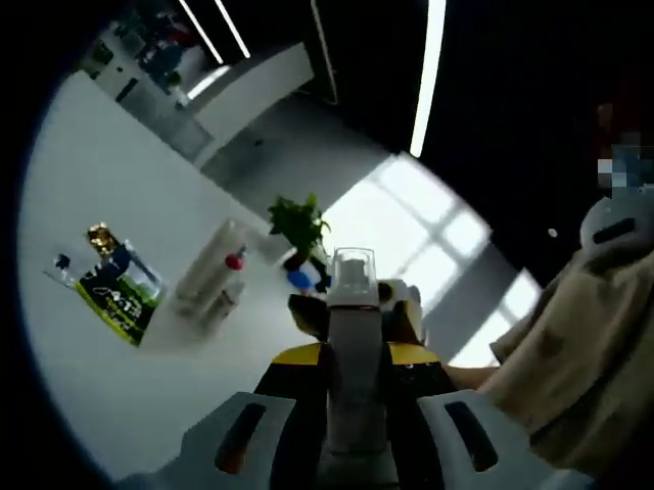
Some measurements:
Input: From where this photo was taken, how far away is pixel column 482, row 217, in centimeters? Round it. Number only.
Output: 255
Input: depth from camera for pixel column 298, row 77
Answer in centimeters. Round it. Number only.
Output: 217
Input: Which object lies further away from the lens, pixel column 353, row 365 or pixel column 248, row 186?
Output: pixel column 248, row 186
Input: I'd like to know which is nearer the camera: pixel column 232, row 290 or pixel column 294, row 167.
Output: pixel column 232, row 290
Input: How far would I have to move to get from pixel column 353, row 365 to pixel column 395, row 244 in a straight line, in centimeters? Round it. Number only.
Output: 251
